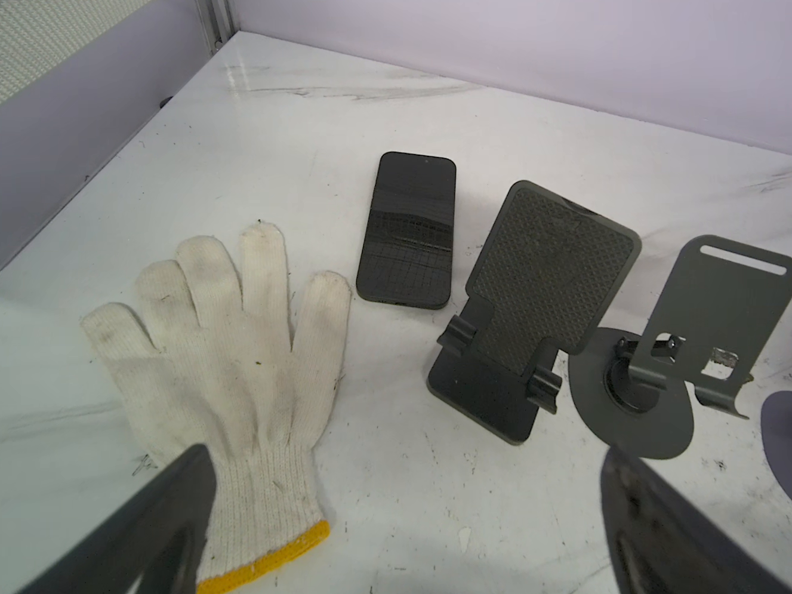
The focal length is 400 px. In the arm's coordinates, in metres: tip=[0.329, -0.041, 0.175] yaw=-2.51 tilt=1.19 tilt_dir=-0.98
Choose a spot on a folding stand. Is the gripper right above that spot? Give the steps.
Folding stand: at (555, 259)
Spot straight below the gripper: (385, 551)
Error right in the image ≈ 0.081 m
Error up in the image ≈ 0.109 m
Image right, in the arm's axes = (cos(yaw), sin(yaw)) = (cos(-2.51), sin(-2.51)) = (-0.807, -0.590)
Image up, in the arm's axes = (-sin(yaw), cos(yaw)) = (0.590, -0.807)
Move = error right × image right + error up × image up = 0.081 × (-0.807, -0.590) + 0.109 × (0.590, -0.807) = (-0.001, -0.136) m
Goal = tip + move = (0.329, -0.041) + (-0.001, -0.136) = (0.328, -0.177) m
Distance to move = √((-0.001)² + (-0.136)²) = 0.136 m
Lined up (within 0.02 m)? 0.136 ≥ 0.02, so no
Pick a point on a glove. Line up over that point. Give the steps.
Glove: at (216, 384)
Spot straight below the gripper: (385, 551)
Error right in the image ≈ -0.108 m
Error up in the image ≈ 0.076 m
Image right, in the arm's axes = (cos(yaw), sin(yaw)) = (cos(-2.51), sin(-2.51)) = (-0.807, -0.590)
Image up, in the arm's axes = (-sin(yaw), cos(yaw)) = (0.590, -0.807)
Move = error right × image right + error up × image up = -0.108 × (-0.807, -0.590) + 0.076 × (0.590, -0.807) = (0.132, 0.002) m
Goal = tip + move = (0.329, -0.041) + (0.132, 0.002) = (0.461, -0.039) m
Distance to move = √(0.132² + 0.002²) = 0.132 m
Already lined up (within 0.02 m)? 0.132 ≥ 0.02, so no
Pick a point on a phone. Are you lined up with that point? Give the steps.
Phone: at (407, 247)
Spot straight below the gripper: (385, 551)
Error right in the image ≈ 0.009 m
Error up in the image ≈ 0.189 m
Image right, in the arm's axes = (cos(yaw), sin(yaw)) = (cos(-2.51), sin(-2.51)) = (-0.807, -0.590)
Image up, in the arm's axes = (-sin(yaw), cos(yaw)) = (0.590, -0.807)
Move = error right × image right + error up × image up = 0.009 × (-0.807, -0.590) + 0.189 × (0.590, -0.807) = (0.104, -0.158) m
Goal = tip + move = (0.329, -0.041) + (0.104, -0.158) = (0.433, -0.199) m
Distance to move = √(0.104² + (-0.158)²) = 0.189 m
Lined up (within 0.02 m)? 0.189 ≥ 0.02, so no
